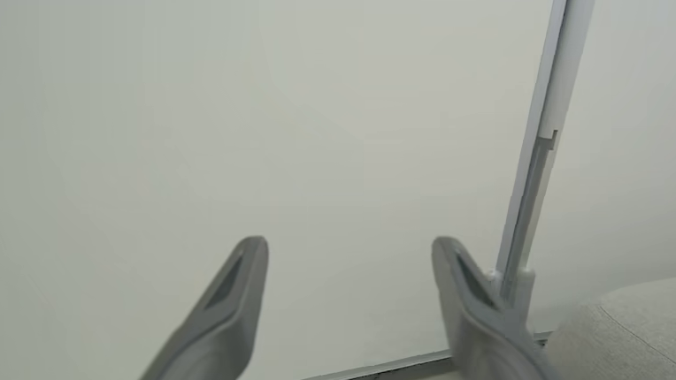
Taking depth into account, point <624, 117> and point <537, 128> are 18.6 centimetres apart.
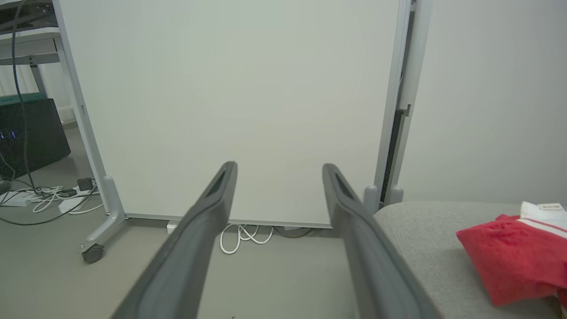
Taking depth into account, point <465, 297> and point <269, 308> are 48.9 centimetres apart.
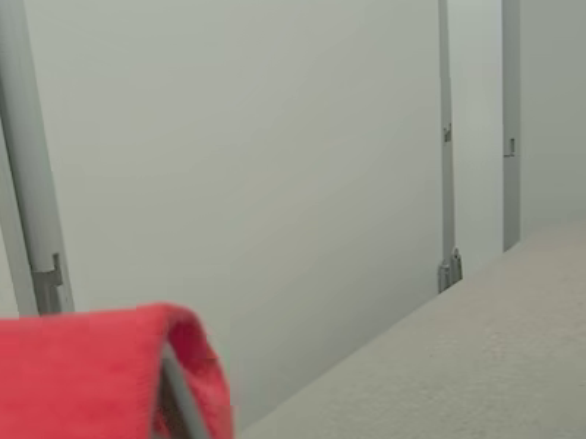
Taking depth into account, point <227, 149> and point <498, 299> are 38.6 centimetres apart.
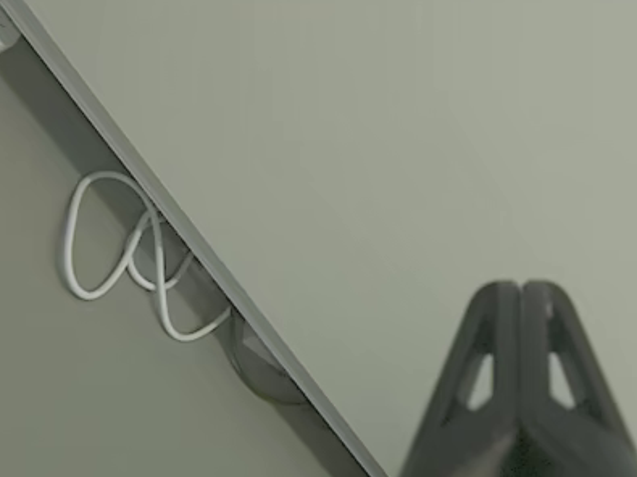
Taking depth into account, point <374, 339> and point <528, 34> are 36.4 centimetres apart.
